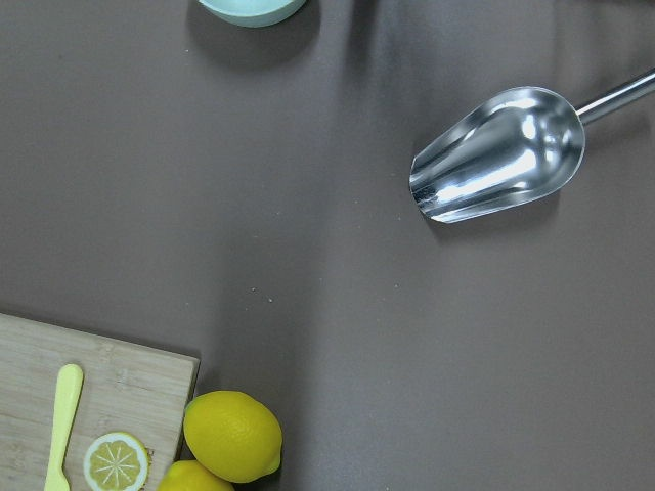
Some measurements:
The metal scoop @ x=501, y=153 lies at roughly 41.7 cm from the camera.
The spot at pixel x=159, y=366 sits 42.7 cm from the camera.
In camera coordinates, the spot at pixel x=220, y=124 has a depth of 46.1 cm.
